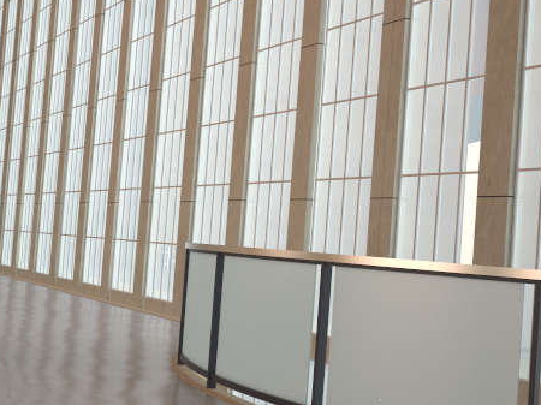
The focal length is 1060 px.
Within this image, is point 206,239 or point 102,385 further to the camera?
point 206,239

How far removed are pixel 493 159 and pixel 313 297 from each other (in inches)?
320

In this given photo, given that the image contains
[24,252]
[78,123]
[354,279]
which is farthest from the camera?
[24,252]

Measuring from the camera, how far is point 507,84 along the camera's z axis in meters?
18.1

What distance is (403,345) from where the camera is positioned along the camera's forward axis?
10.0 m

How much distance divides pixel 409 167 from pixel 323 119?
359 centimetres

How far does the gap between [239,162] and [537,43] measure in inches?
421

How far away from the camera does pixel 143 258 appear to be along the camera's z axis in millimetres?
32564

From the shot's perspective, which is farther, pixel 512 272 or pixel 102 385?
pixel 102 385

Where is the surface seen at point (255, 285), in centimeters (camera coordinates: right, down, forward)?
(-18, 93, 1200)

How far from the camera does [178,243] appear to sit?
1189 inches

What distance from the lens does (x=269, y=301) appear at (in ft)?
38.4

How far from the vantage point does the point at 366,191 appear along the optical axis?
22.0 meters

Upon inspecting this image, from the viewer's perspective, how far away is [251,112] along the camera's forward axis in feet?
88.2

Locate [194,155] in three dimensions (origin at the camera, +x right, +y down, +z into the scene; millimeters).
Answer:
(-2144, -1314, 29738)

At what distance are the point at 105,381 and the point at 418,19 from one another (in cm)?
1093

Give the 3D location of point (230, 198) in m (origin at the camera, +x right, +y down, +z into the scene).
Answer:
(-1.04, -0.09, 27.37)

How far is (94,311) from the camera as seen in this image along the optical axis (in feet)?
80.2

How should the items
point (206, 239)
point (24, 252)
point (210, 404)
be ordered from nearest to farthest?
1. point (210, 404)
2. point (206, 239)
3. point (24, 252)

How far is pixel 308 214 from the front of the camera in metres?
23.8

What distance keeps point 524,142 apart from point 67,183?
2628cm

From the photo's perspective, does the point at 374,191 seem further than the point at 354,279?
Yes

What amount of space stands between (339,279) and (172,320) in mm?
13681
